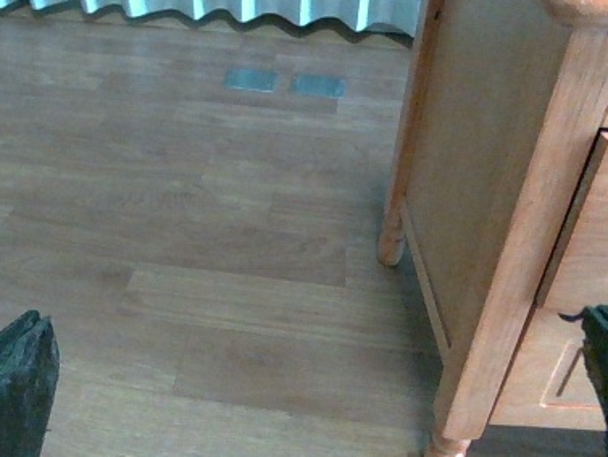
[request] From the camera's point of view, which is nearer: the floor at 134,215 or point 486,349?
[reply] Point 486,349 is closer to the camera.
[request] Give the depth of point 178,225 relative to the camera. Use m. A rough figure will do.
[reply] 1.04 m or so.
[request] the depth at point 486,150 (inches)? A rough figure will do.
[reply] That's 22 in.
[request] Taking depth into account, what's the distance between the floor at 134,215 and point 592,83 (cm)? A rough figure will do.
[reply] Roughly 79 cm.
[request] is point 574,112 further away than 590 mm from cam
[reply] no
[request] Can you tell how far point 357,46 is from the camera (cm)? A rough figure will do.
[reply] Close to 180 cm.
